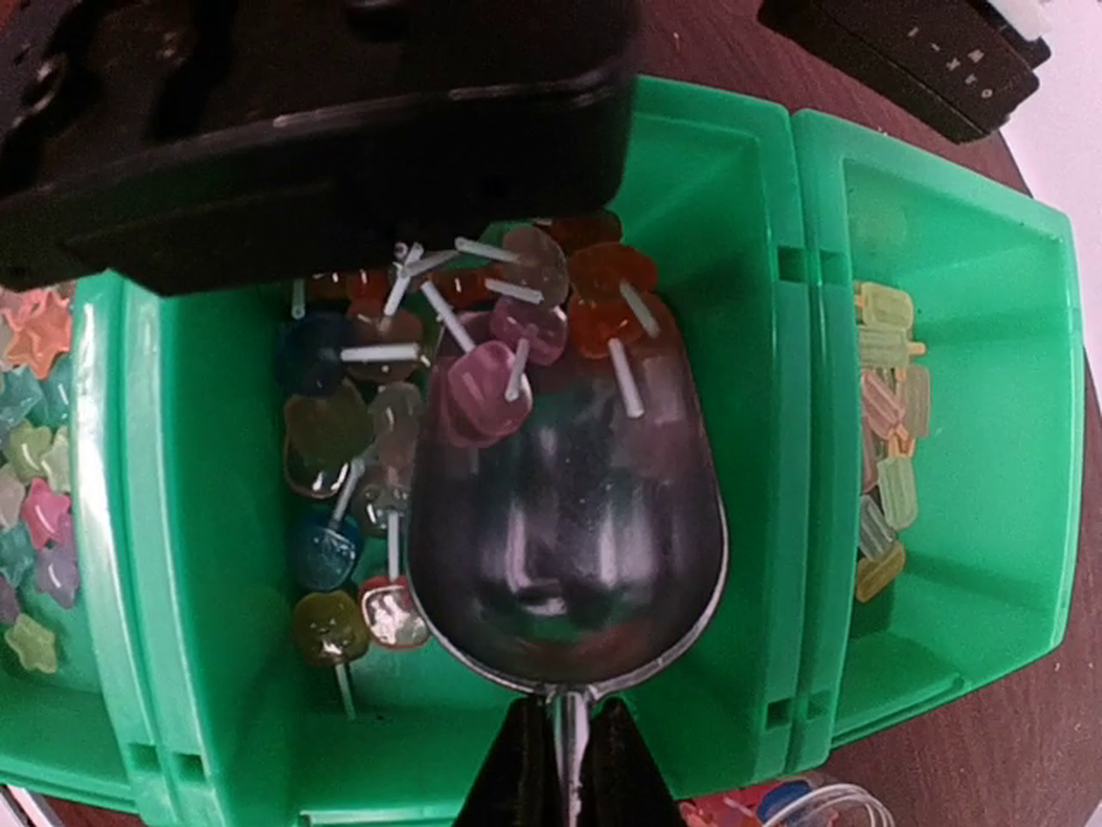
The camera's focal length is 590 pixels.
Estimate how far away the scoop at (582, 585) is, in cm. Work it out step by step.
True span: about 5.5 cm
Edges: (421, 608), (725, 566)
Apparent span = sqrt((725 - 421)^2 + (608 - 566)^2) = 307 px
Depth = focal length * true span / apparent span = 590 * 5.5 / 307 = 10.6 cm
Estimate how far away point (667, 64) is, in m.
0.235
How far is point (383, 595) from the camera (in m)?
0.141
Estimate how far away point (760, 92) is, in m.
0.250
